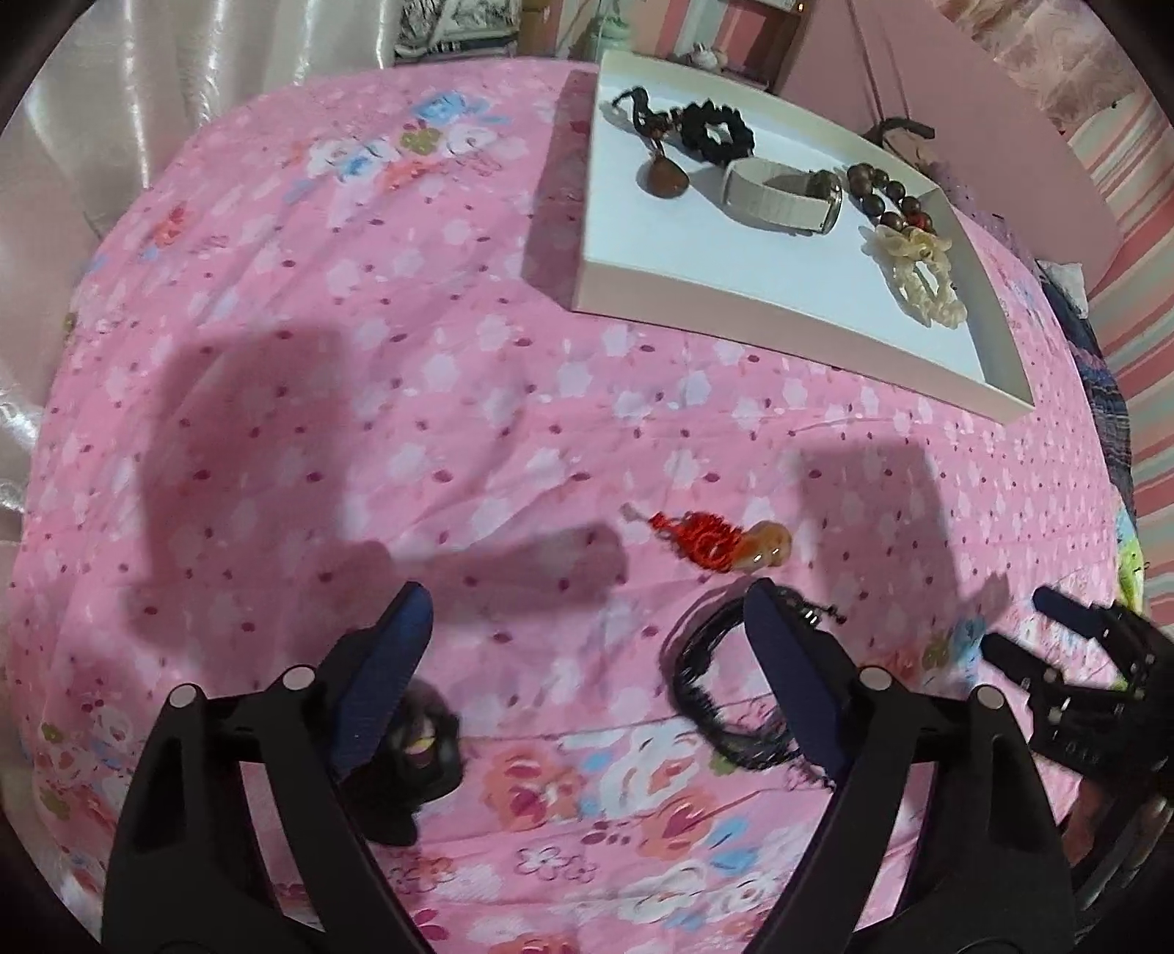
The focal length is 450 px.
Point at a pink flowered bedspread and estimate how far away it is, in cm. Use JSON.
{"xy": [309, 382], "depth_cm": 15.6}
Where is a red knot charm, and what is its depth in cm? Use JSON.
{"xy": [716, 544], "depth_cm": 16.5}
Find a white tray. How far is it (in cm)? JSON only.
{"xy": [778, 316], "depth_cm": 17.2}
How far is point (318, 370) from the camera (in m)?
0.158
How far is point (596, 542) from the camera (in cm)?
16.0
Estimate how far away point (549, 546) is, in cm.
15.7
